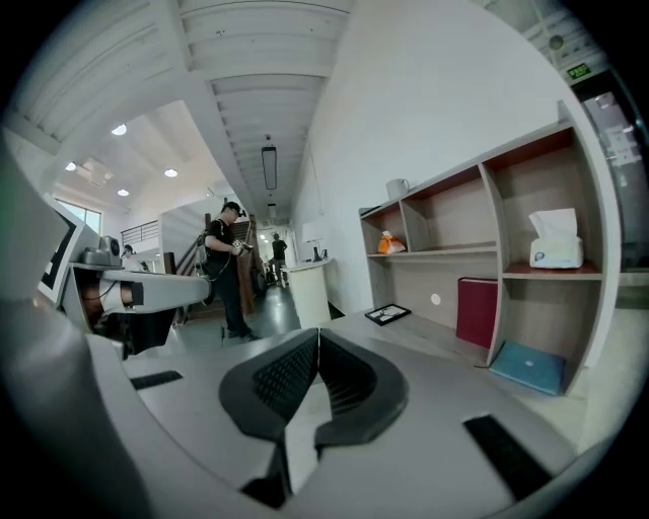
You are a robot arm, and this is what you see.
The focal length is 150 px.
Question: Give me the depth of pixel <401, 187>. No need to be exact.
Answer: The depth at pixel <401, 187> is 0.57 m.

Question: Guess how far pixel <335, 343> is from the lens. No need to be exact.
Answer: The estimated depth of pixel <335, 343> from the camera is 0.09 m.

Question: Please report how much more distance separates the camera from pixel <316, 203> than from pixel <388, 290>. No need to be exact.
Answer: The extra depth of pixel <316, 203> over pixel <388, 290> is 1.15 m.

Question: Tell me the distance between pixel <384, 240> and pixel <401, 187>. No need to be exact.
Answer: Pixel <384, 240> and pixel <401, 187> are 0.25 m apart.

Question: Pixel <333, 295> vs pixel <384, 240>, which is nearer the lens?
Answer: Depth-wise, of pixel <333, 295> and pixel <384, 240>, the nearer is pixel <384, 240>.

Question: Please estimate how far pixel <316, 203> lies from pixel <388, 290>. No need to be exact.
Answer: Going straight from pixel <316, 203> to pixel <388, 290> covers 1.56 m.

Question: Would pixel <276, 320> be more than 1 m from the camera in this shot? (yes/no)
Answer: Yes

